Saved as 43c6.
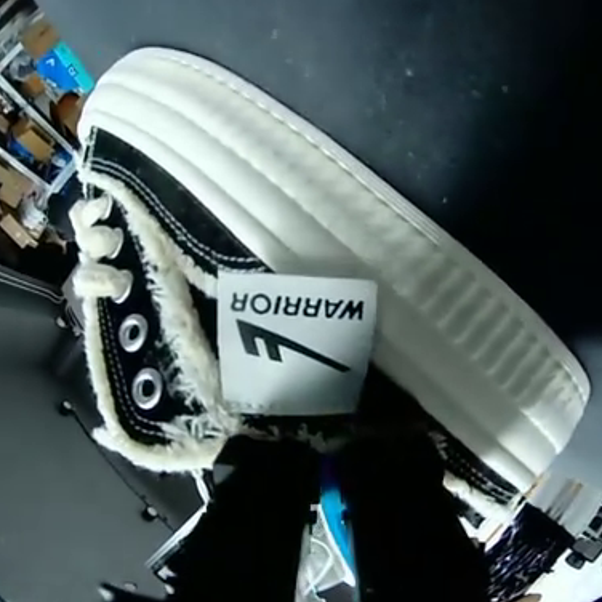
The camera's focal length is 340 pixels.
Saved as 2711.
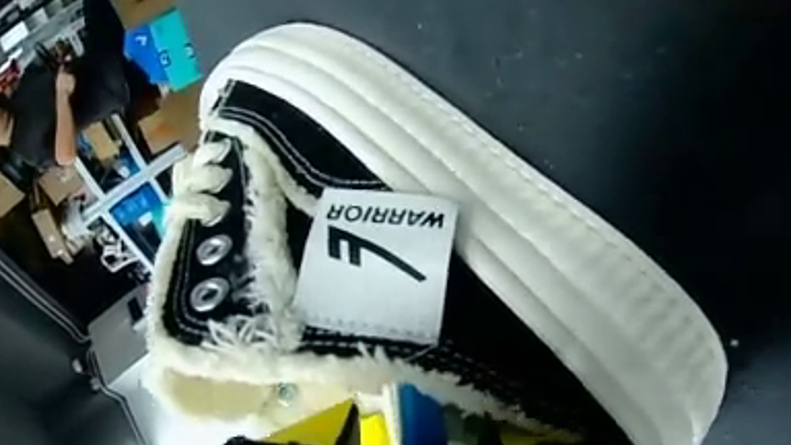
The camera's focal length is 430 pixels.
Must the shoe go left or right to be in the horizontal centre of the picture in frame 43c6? right
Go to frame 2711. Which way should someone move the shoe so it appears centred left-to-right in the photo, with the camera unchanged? left
